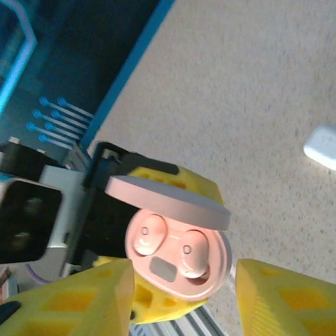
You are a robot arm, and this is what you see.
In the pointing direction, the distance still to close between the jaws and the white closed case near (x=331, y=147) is 24.1 centimetres.
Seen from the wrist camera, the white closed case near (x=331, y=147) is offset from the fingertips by 18.1 centimetres to the right.
